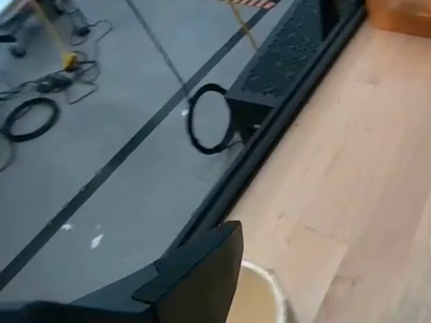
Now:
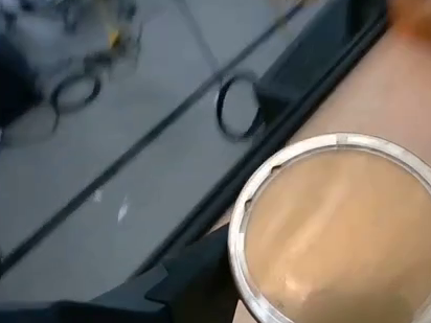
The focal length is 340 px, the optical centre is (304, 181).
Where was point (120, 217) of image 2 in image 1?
[94, 248]
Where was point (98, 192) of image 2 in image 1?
[69, 222]
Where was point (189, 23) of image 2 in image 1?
[148, 38]
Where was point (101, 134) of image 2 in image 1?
[65, 161]
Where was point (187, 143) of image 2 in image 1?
[159, 162]
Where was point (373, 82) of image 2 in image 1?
[356, 77]
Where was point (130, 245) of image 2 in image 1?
[108, 274]
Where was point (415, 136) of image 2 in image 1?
[407, 128]
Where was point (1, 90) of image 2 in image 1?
out of view
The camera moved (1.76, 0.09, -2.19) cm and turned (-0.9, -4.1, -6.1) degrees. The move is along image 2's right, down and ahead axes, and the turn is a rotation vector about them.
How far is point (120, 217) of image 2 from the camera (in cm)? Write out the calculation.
In image 1: (94, 248)
Lens distortion: small
Without the rotation = (94, 248) rotated by (0.9, 4.1, 6.1) degrees = (121, 219)
Parallax in y = 219 - 217 = 2 px, too small to triangulate
Depth ≈ 135.6 cm
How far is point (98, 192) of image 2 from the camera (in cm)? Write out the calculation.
In image 1: (69, 222)
Lens distortion: small
Without the rotation = (69, 222) rotated by (0.9, 4.1, 6.1) degrees = (101, 192)
Parallax in x = 101 - 98 = 3 px, too small to triangulate
Depth ≈ 144.1 cm
